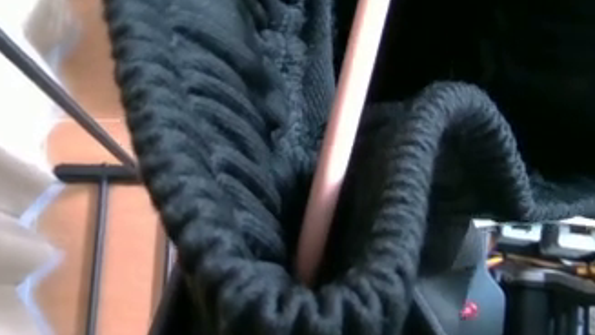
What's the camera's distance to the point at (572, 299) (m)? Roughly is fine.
around 1.02 m
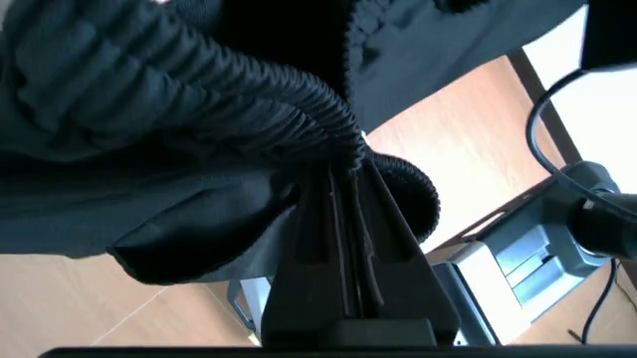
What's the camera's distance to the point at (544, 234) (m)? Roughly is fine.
around 0.44 m
